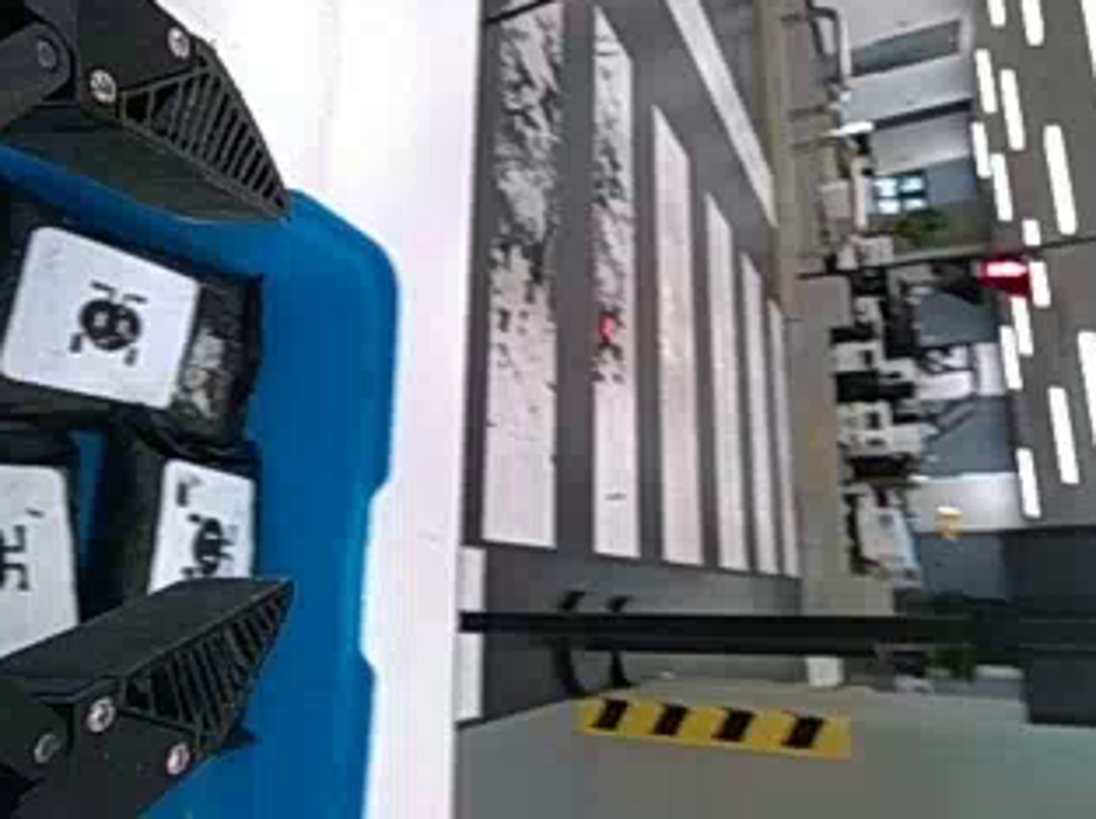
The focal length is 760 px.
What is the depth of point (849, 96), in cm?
648.5
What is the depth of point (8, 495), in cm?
25.5
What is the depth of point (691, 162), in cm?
422.6
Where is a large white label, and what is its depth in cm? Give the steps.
Position in the image: (103, 306)
Edge pixels: (14, 299), (187, 343)
Size in pixels = sqrt((187 - 14)**2 + (343 - 299)**2) = 179 px
Actual size ~ 6.6 cm
Distance from the camera = focal length * actual size / size in pixels = 760 * 6.6 / 179 = 28.0 cm
